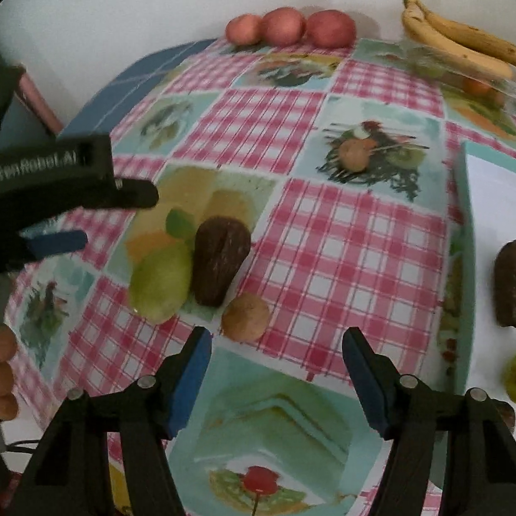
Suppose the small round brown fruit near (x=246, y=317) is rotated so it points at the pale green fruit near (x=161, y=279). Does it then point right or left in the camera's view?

left

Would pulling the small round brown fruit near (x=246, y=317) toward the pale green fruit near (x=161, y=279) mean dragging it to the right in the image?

no

